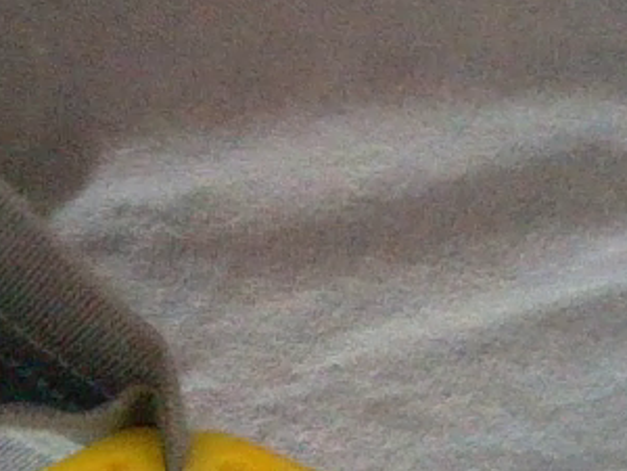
Input: Say whether the spot at pixel <274, 346> sits closer to the lens than the spot at pixel <99, 168> does.
a: No
b: Yes
Output: a
Input: Find which of the spot at pixel <467, 386> and the spot at pixel <122, 97> lies farther from the camera.
a: the spot at pixel <467, 386>
b: the spot at pixel <122, 97>
Output: a
Input: how much further is the spot at pixel <598, 394> than the spot at pixel <132, 109> from the cam
a: 6 centimetres
b: 21 centimetres
c: 41 centimetres
d: 11 centimetres
Output: a
Input: How far is the spot at pixel <99, 168> to the spot at pixel <122, 97>? Measure in cm. Roughly is fine.
Output: 1 centimetre
Input: Find the real distance, not the image one, between the spot at pixel <598, 394> and the spot at pixel <414, 24>.
a: 9 centimetres
b: 5 centimetres
Output: a
Input: Report the depth value at the spot at pixel <414, 24>.
a: 12 centimetres
b: 6 centimetres
Output: a
Input: Estimate, in the real 3D scene, the distance from the spot at pixel <274, 346> to the spot at pixel <467, 386>.
a: 1 centimetre
b: 2 centimetres
c: 4 centimetres
Output: c
